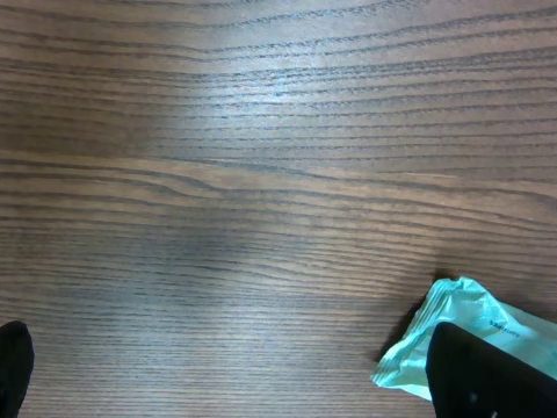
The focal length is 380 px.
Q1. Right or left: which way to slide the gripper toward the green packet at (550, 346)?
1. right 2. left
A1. 1. right

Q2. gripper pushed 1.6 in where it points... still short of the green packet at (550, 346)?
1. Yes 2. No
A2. 1. Yes

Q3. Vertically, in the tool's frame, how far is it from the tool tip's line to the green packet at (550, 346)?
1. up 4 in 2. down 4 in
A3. 2. down 4 in

